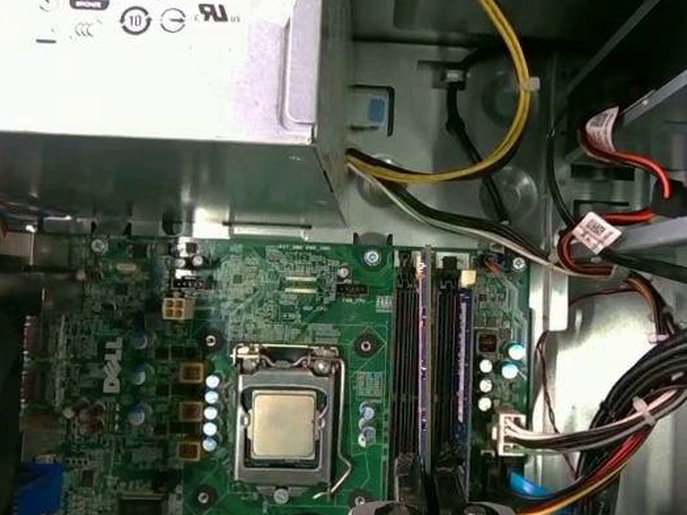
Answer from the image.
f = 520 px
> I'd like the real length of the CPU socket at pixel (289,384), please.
6.9 centimetres
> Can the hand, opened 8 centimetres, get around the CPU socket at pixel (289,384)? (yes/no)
yes
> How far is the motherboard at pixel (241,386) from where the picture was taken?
24.6 centimetres
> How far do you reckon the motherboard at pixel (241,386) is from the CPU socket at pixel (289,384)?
2.3 centimetres
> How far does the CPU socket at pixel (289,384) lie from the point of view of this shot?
24.7 centimetres
